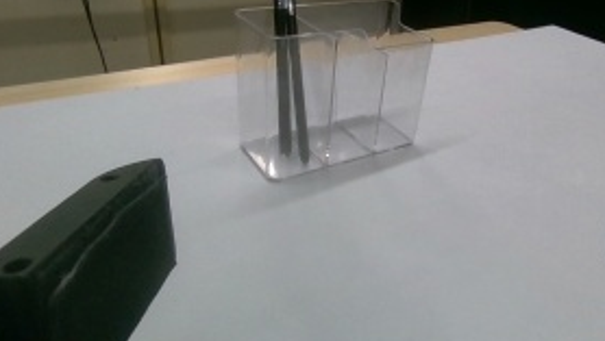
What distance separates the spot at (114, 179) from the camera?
0.085 meters
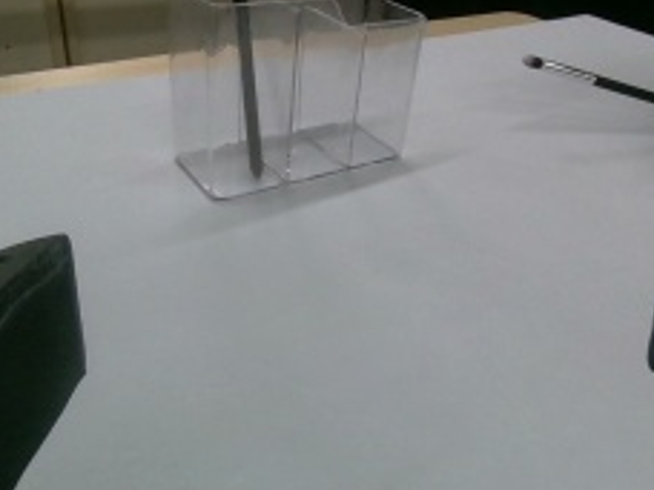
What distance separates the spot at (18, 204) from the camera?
0.302 meters
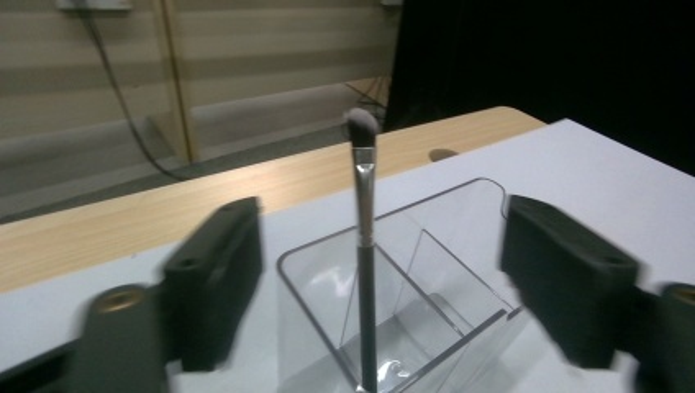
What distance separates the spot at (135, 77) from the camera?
1.132 meters
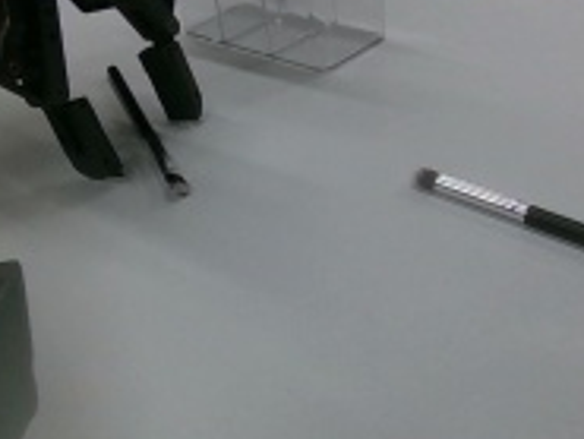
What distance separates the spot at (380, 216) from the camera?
0.276 meters
